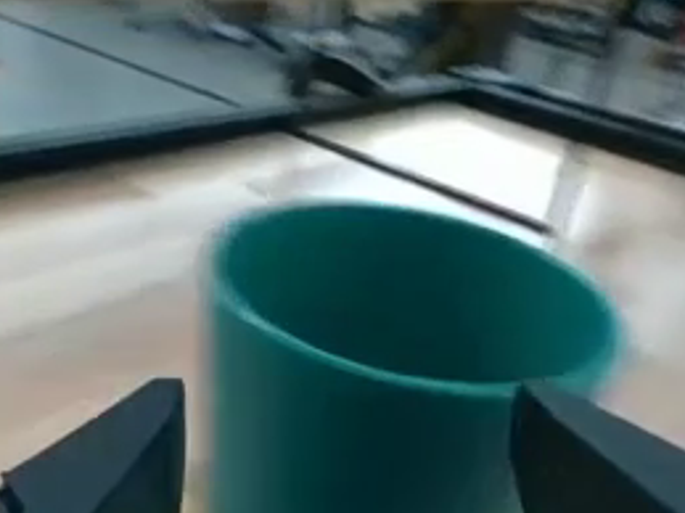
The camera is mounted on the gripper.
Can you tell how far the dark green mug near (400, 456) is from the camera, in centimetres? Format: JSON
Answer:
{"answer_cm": 13.6}
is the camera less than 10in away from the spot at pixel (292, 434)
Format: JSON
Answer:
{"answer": true}
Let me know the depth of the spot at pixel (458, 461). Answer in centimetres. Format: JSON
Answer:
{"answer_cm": 13.7}
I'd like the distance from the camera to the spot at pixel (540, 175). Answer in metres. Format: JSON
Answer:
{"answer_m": 0.606}
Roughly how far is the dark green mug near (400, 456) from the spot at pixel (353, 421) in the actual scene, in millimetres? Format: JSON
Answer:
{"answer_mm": 9}
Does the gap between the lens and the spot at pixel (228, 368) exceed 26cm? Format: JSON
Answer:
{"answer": false}
